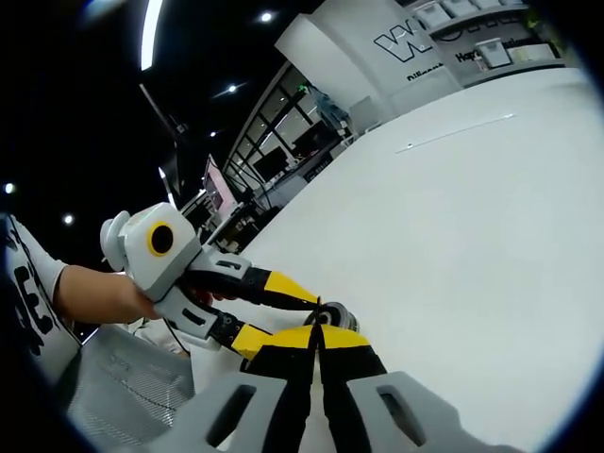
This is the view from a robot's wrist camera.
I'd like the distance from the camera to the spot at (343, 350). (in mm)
77 mm
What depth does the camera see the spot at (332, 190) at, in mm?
498 mm
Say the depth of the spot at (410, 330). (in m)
0.107 m
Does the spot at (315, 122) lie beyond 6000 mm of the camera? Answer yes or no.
no
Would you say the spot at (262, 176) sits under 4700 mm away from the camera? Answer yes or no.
yes
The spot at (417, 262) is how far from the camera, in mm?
148 mm
